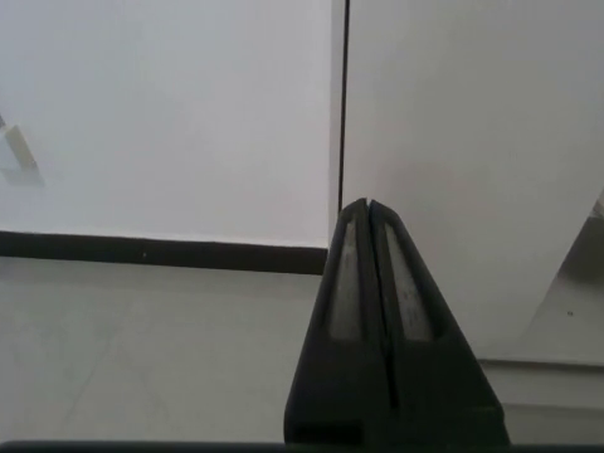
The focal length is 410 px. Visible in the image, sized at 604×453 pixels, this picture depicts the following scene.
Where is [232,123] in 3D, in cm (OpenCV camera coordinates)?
(-9.7, -14.4, 59.1)

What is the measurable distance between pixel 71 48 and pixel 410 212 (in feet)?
1.605

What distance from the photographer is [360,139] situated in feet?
1.023

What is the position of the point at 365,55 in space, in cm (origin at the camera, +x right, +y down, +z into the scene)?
(4.3, -11.3, 27.2)

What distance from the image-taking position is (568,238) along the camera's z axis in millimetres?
359

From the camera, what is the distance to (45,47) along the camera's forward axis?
55.7 centimetres

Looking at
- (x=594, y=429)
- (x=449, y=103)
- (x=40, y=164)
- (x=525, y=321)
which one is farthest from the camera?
(x=40, y=164)

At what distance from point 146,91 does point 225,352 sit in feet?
1.308

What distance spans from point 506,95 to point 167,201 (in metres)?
0.551

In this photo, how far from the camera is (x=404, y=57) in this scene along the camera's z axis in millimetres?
271

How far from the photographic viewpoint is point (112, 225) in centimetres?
73.7

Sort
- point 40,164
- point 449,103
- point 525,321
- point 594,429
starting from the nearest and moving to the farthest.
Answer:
point 449,103
point 525,321
point 594,429
point 40,164

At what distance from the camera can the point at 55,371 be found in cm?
64.7

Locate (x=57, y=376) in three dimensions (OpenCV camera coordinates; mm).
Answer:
(-366, 226, 642)

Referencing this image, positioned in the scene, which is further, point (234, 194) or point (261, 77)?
point (234, 194)

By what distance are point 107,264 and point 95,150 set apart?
9.23 inches

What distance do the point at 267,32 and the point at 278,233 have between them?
31.9 cm

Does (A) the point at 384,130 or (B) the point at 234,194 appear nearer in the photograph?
(A) the point at 384,130

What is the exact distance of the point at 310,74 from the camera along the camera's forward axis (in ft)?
1.748

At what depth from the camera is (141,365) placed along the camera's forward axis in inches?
25.40

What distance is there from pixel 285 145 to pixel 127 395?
430mm

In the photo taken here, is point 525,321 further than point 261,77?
No

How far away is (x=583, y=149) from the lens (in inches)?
11.84
